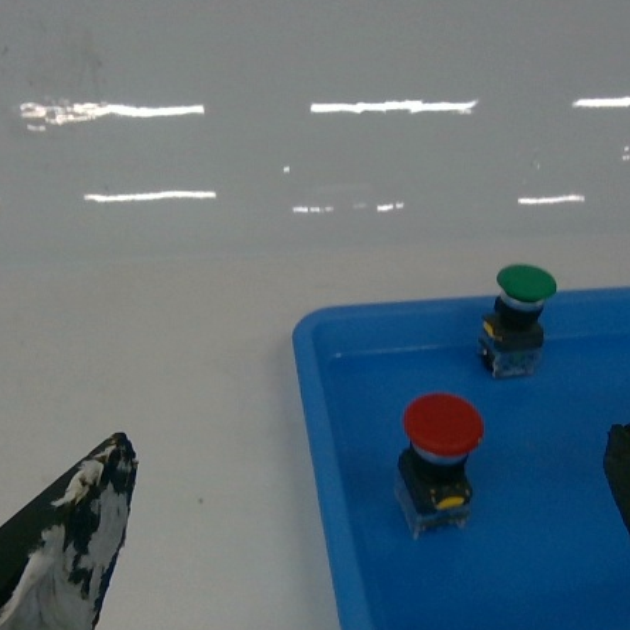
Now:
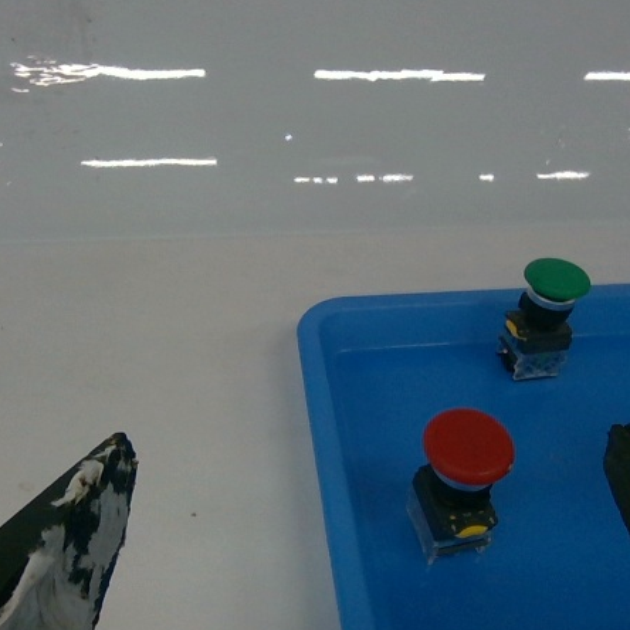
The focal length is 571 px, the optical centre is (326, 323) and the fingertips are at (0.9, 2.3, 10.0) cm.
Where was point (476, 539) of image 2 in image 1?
[455, 512]
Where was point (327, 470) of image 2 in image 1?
[320, 456]
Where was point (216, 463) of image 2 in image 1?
[217, 460]
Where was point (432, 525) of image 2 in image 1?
[415, 500]
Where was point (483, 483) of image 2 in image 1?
[456, 455]
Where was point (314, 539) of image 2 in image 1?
[310, 523]
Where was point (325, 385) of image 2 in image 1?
[318, 382]
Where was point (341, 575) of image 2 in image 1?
[335, 553]
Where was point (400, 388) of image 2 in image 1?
[389, 386]
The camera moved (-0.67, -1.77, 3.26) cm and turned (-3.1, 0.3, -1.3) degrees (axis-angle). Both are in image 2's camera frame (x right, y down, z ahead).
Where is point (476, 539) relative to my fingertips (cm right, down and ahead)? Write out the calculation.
Same point in image 1: (455, 512)
Lens distortion: small
Corrected for the turn = (455, 512) rotated by (3.1, -0.3, 1.3) degrees = (446, 481)
Parallax in y = 481 - 539 = -58 px
Pixels from centre = 481 - 323 = 158 px
Depth = (focal length * move down - pixels from centre * move ahead) / parallax = (571 * (-1.77) - 158 * 3.26) / (-58) = (-1010.67 - 515.08) / (-58) = -1525.75 / (-58) = 26.3 cm
Right of the camera = (x - centre x) * depth / focal length = (476 - 326) * 26.3 / 571 = 6.9 cm
Down from the camera = (y - centre y) * depth / focal length = (539 - 323) * 26.3 / 571 = 9.9 cm
From the fingertips = (right, down, depth) - fingertips = (6.9, 9.9, 26.3) - (0.9, 2.3, 10.0) = (6.0, 7.6, 16.3) cm
Between the fingers? no
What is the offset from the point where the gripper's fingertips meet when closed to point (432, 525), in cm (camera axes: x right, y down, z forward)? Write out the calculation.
Same point in image 1: (415, 500)
Lens distortion: small
Corrected for the turn = (415, 500) rotated by (3.1, -0.3, 1.3) degrees = (407, 468)
Parallax in y = 468 - 525 = -57 px
Pixels from centre = 468 - 323 = 145 px
Depth = (focal length * move down - pixels from centre * move ahead) / parallax = (571 * (-1.77) - 145 * 3.26) / (-57) = (-1010.67 - 472.7) / (-57) = -1483.37 / (-57) = 26.0 cm
Right of the camera = (x - centre x) * depth / focal length = (432 - 326) * 26.0 / 571 = 4.8 cm
Down from the camera = (y - centre y) * depth / focal length = (525 - 323) * 26.0 / 571 = 9.2 cm
From the fingertips = (right, down, depth) - fingertips = (4.8, 9.2, 26.0) - (0.9, 2.3, 10.0) = (3.9, 6.9, 16.0) cm
Between the fingers? no
